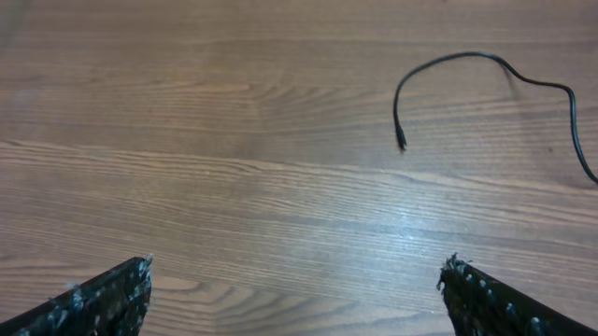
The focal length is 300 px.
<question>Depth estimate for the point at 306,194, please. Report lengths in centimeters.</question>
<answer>38.4 cm.</answer>
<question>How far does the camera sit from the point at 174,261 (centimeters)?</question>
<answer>36.8 cm.</answer>
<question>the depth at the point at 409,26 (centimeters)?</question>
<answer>46.6 cm.</answer>
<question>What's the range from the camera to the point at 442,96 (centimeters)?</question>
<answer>41.7 cm.</answer>
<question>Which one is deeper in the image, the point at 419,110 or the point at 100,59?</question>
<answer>The point at 100,59.</answer>
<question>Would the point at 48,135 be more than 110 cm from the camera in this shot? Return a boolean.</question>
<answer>False</answer>
